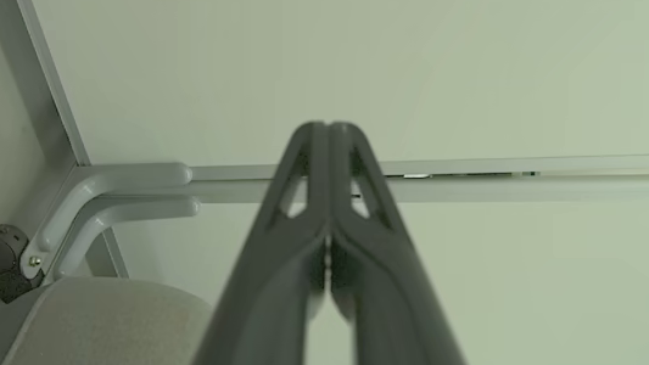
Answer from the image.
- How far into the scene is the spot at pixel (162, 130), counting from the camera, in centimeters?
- 88.3 cm
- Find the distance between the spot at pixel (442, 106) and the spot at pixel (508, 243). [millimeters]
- 300 mm
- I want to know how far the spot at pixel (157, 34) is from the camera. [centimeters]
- 77.9 cm
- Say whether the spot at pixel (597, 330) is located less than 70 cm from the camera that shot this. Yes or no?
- no
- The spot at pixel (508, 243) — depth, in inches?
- 39.6 in
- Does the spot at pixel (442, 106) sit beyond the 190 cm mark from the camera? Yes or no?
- no
